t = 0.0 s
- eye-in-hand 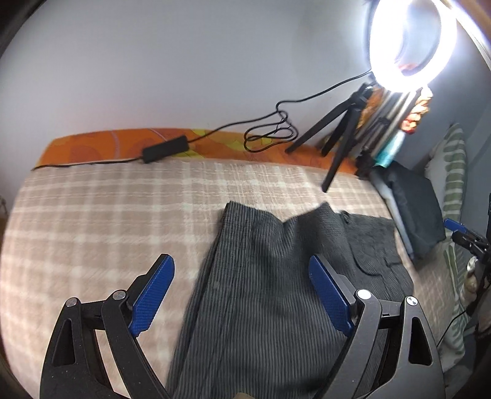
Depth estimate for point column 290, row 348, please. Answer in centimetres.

About 12.8 cm.

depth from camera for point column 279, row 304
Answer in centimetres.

About 16.2 cm.

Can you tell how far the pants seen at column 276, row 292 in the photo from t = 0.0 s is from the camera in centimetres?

About 17.0 cm.

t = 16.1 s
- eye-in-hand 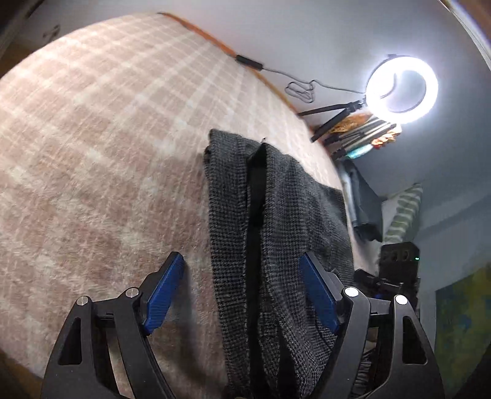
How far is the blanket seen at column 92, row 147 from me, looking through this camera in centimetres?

About 9.2 cm.

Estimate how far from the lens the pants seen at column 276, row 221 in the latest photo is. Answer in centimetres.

About 13.2 cm.

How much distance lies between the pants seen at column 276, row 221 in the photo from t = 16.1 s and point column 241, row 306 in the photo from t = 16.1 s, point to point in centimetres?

About 6.3 cm.

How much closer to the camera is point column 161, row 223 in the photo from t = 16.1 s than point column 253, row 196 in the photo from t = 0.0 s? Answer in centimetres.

14.0 cm.

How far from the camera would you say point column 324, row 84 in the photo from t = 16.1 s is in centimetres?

About 42.7 cm.

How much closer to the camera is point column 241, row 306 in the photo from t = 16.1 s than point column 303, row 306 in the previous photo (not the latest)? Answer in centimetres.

5.3 cm.

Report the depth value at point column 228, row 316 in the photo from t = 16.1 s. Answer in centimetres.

About 10.2 cm.

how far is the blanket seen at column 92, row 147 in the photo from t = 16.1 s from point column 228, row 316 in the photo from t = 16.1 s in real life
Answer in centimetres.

About 14.2 cm.

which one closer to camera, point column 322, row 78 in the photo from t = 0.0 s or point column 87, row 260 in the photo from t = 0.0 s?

Point column 87, row 260 in the photo from t = 0.0 s.

